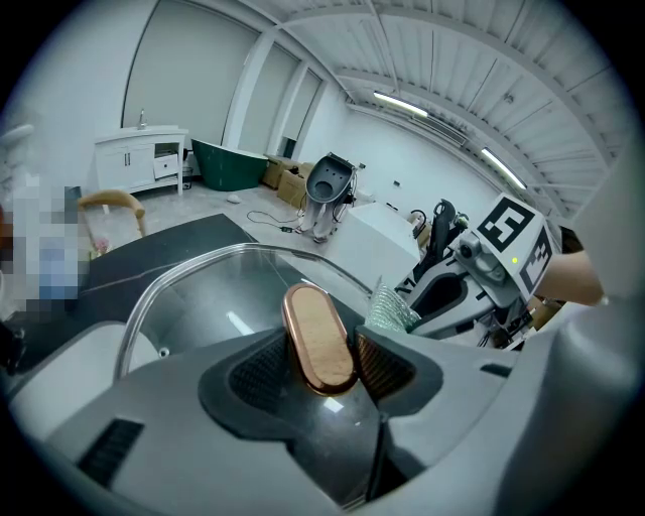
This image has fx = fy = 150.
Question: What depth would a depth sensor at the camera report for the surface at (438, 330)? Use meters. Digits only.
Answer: 0.13

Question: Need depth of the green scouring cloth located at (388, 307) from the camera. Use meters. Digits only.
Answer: 0.15

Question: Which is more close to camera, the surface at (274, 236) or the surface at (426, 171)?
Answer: surface at (274, 236)

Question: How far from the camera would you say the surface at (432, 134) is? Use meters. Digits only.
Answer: 2.64

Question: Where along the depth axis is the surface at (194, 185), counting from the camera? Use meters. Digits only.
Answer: 1.74

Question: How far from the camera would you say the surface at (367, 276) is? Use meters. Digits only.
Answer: 1.40

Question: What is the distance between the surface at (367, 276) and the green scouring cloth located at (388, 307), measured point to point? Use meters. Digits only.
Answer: 1.31

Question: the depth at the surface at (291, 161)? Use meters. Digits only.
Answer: 2.67

